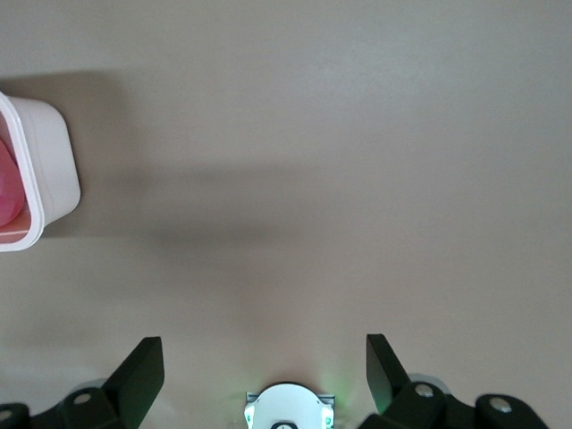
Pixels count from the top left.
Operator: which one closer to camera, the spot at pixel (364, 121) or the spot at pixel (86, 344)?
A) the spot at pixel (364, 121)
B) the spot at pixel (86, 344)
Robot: A
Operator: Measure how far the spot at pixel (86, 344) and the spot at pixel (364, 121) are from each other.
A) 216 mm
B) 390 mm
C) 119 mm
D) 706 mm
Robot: D
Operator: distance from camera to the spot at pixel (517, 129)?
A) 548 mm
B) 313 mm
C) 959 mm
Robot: A
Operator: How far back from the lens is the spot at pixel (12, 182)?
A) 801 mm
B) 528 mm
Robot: B
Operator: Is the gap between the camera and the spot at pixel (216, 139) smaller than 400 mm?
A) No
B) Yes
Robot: A
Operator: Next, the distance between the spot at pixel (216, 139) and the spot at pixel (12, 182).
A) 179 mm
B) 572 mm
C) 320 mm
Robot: C
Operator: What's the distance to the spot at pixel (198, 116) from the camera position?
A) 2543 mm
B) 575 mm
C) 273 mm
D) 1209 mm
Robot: B
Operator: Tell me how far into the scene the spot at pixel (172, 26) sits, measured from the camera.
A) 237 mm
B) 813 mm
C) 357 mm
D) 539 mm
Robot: D
